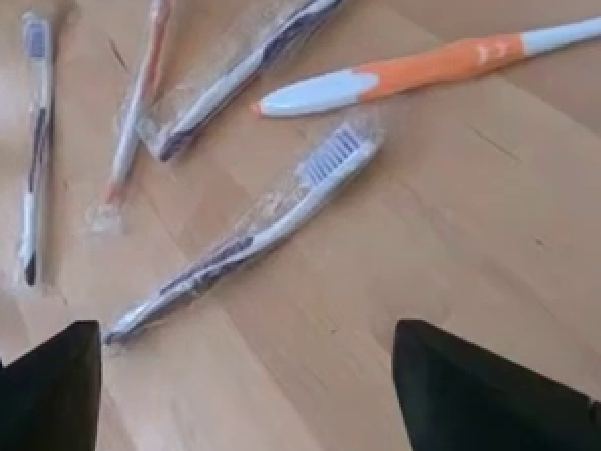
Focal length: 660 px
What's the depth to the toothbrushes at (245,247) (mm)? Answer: 278 millimeters
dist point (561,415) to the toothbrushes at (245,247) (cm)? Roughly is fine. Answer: 21 centimeters
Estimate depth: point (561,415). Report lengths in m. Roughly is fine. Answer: 0.08 meters
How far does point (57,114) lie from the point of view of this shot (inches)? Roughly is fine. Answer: 17 inches
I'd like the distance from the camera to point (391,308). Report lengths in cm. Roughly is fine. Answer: 24 centimeters
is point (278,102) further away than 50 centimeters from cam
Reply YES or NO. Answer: NO
